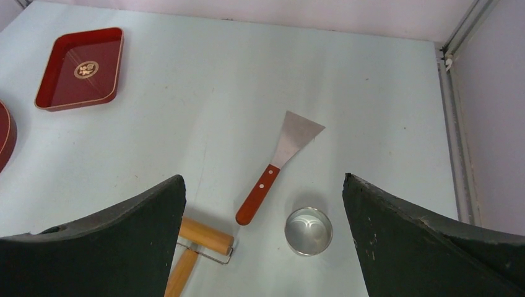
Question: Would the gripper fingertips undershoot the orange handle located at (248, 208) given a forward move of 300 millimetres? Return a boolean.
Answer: false

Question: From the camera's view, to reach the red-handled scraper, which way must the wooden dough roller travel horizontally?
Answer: right

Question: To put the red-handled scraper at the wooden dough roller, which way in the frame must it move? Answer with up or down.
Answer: down

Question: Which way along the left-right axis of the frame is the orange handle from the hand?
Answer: left

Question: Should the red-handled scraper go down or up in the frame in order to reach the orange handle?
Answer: down

